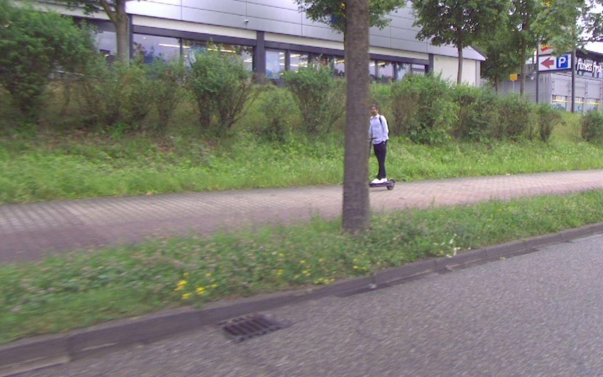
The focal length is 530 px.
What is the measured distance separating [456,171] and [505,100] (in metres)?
7.72

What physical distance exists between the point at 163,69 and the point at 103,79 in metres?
1.69

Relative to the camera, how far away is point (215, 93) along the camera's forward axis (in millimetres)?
14641

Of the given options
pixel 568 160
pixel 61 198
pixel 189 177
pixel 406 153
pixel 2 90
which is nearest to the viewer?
pixel 61 198

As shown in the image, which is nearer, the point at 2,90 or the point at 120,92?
the point at 2,90

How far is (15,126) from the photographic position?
1324 centimetres

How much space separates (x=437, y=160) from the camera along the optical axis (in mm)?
18970

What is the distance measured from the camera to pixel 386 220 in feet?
23.8

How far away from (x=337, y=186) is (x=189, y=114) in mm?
5718

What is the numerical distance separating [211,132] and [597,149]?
2125 centimetres

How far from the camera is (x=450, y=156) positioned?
19.4m

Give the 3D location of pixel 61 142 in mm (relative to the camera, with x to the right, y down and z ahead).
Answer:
(-5603, -1088, 13273)

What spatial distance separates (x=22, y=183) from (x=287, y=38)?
62.8ft

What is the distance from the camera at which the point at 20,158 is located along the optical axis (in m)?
11.4

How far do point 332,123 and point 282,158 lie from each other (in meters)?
3.01

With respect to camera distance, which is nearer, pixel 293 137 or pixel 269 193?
pixel 269 193

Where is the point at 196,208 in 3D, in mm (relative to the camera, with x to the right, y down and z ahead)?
(-1777, 317, 9541)

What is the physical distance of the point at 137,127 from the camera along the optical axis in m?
15.0

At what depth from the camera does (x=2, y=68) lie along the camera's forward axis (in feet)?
42.1

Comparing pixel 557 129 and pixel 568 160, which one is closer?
pixel 568 160

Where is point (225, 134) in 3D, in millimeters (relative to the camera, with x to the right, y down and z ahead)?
(-2201, -1550, 15980)

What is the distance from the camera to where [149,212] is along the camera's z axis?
9085mm

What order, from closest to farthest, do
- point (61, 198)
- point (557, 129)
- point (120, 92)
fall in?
point (61, 198) → point (120, 92) → point (557, 129)
